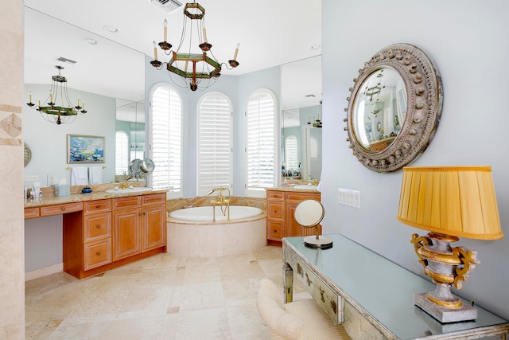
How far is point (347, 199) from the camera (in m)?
1.91
